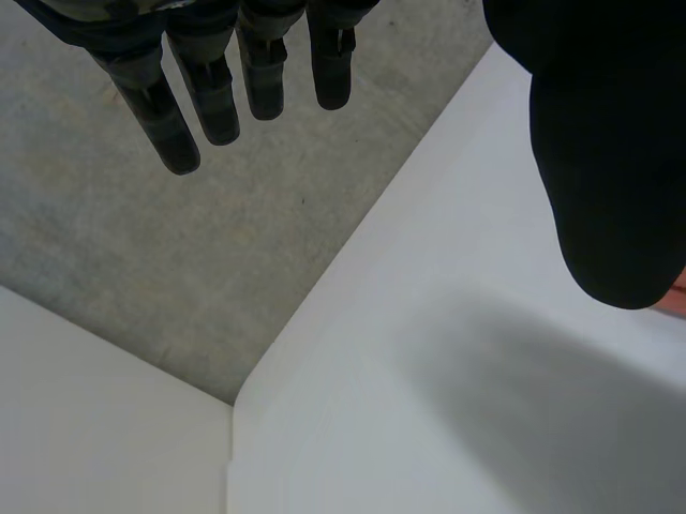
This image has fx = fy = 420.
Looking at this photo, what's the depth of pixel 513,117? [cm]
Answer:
47.1 cm.
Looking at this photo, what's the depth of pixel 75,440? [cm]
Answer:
43.7 cm.
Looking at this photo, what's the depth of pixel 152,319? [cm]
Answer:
66.9 cm.
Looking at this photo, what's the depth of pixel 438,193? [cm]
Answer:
51.9 cm.
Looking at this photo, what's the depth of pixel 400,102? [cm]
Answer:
69.3 cm.
